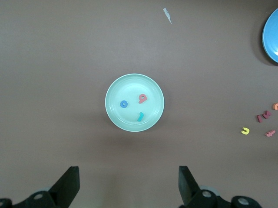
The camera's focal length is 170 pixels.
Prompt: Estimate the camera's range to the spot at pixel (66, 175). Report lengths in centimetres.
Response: 13 cm

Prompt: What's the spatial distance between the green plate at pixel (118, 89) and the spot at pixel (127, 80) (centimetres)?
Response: 4 cm

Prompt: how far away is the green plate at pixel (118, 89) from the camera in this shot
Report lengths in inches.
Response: 23 in

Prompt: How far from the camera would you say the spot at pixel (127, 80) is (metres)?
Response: 0.57 m

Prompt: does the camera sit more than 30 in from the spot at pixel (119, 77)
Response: no

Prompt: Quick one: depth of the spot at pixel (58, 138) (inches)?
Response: 24 in

